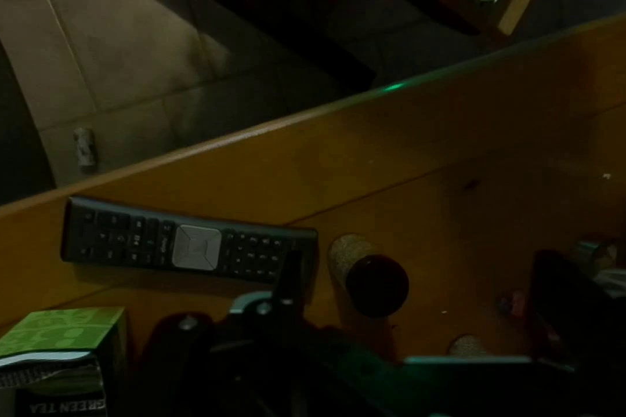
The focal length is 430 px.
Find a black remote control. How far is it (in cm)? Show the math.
Pixel: (117, 235)
Edges: (64, 228), (316, 255)
Span in pixels = √((316 - 64)² + (255 - 228)²) = 253 px
Actual span ≈ 19.2 cm
Depth = focal length × actual span / span in pixels = 430 × 19.2 / 253 = 32.6 cm
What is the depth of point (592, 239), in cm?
43.8
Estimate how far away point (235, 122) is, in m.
1.222
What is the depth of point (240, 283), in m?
0.373
